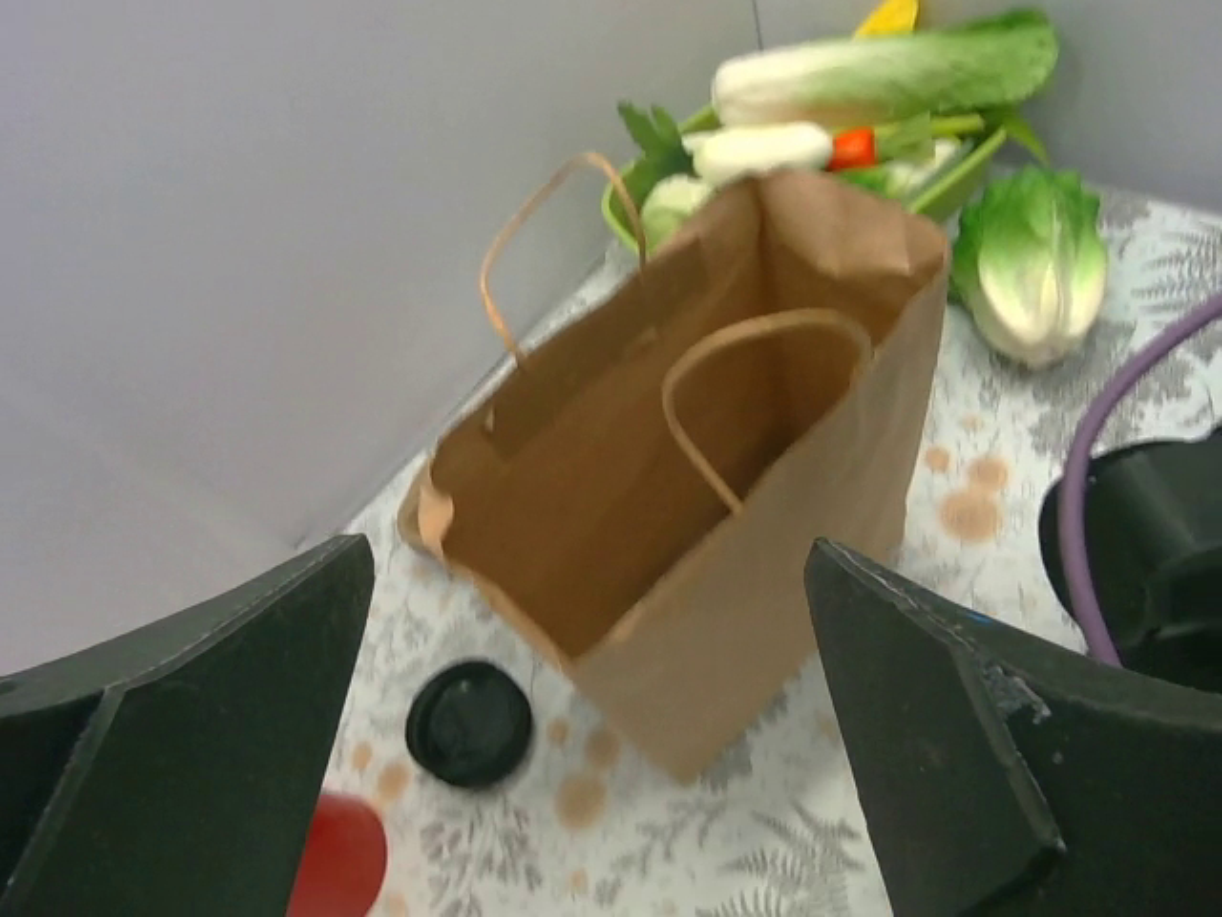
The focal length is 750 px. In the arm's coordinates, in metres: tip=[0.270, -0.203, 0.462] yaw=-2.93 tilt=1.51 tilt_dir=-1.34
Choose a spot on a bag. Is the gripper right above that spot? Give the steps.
Bag: at (634, 497)
Where the gripper would land: (777, 869)
Error right in the image ≈ -0.054 m
Error up in the image ≈ 0.203 m
Image right, in the arm's axes = (cos(yaw), sin(yaw)) = (cos(-2.93), sin(-2.93)) = (-0.978, -0.210)
Image up, in the arm's axes = (-sin(yaw), cos(yaw)) = (0.210, -0.978)
Move = error right × image right + error up × image up = -0.054 × (-0.978, -0.210) + 0.203 × (0.210, -0.978) = (0.095, -0.187) m
Target = tip + move = (0.270, -0.203) + (0.095, -0.187) = (0.365, -0.390) m
Length of the move = √(0.095² + (-0.187)²) = 0.210 m
Lined up (within 0.02 m)? 0.210 ≥ 0.02, so no
